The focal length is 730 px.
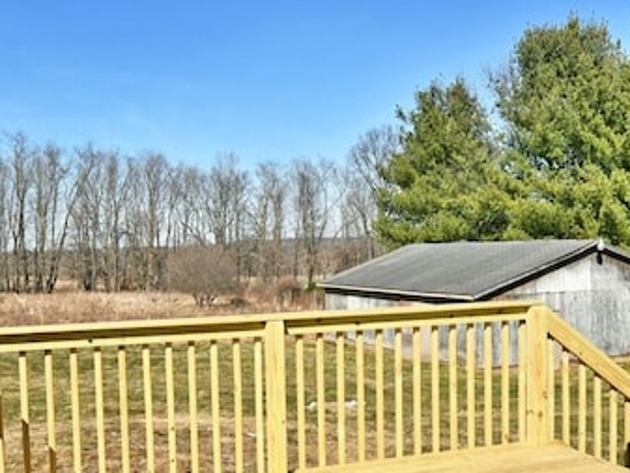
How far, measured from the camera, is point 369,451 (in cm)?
833

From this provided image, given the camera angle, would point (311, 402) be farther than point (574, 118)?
No

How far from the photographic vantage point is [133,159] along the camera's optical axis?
27.9 metres

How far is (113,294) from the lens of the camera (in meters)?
24.8

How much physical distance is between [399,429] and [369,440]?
4734 millimetres

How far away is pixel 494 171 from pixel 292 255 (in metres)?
10.5

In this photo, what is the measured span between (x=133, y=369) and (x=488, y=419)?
35.3 ft

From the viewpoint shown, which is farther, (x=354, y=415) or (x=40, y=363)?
(x=40, y=363)

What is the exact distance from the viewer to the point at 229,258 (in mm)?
26147

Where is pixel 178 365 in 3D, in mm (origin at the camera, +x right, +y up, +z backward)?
(-2713, -2562, -14310)

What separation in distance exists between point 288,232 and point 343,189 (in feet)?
9.61

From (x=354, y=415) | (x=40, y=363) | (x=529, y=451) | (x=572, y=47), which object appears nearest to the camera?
(x=529, y=451)

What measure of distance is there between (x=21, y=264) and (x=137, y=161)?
573cm

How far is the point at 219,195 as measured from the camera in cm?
2880

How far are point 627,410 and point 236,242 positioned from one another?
24.1 meters

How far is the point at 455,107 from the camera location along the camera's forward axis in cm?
2365

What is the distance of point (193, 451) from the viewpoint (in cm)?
385

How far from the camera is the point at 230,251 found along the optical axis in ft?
90.0

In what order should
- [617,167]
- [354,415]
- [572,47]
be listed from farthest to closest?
[572,47]
[617,167]
[354,415]

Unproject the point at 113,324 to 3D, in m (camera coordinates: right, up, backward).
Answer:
(-1.05, -0.46, -3.74)

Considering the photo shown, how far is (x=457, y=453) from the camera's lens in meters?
4.35

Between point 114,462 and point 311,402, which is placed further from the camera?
point 311,402

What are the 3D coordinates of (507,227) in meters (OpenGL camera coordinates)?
(5.48, 0.23, -21.38)
